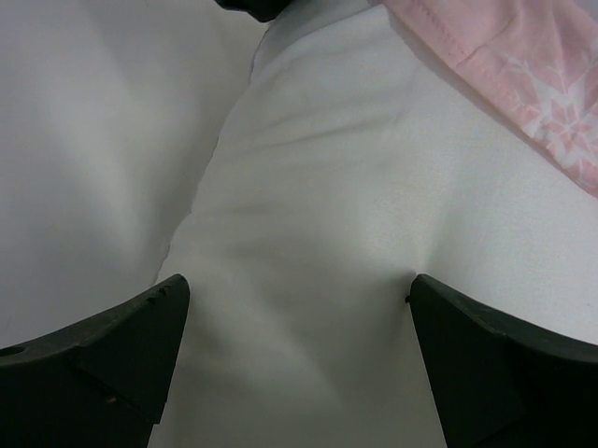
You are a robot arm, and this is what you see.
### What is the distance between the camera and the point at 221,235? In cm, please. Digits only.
15.5

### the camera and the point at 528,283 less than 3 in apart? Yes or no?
no

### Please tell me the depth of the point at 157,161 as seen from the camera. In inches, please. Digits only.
10.6

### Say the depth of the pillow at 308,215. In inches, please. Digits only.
5.9

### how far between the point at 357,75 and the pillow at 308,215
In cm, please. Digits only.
7.2

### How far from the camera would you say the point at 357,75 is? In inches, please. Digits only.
6.7

